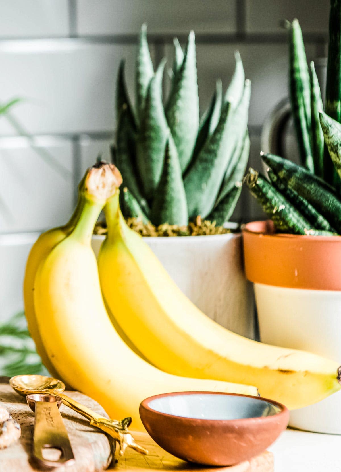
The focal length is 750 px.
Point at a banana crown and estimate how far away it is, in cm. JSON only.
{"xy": [102, 180], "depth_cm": 50.9}
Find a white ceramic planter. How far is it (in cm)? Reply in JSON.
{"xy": [208, 275], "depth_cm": 55.9}
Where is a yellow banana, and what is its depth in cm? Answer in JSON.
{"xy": [92, 323], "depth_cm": 48.8}
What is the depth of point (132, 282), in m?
0.51
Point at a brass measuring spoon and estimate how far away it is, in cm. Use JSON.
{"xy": [93, 417], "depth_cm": 43.1}
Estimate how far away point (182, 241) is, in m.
0.55
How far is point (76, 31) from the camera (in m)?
0.70
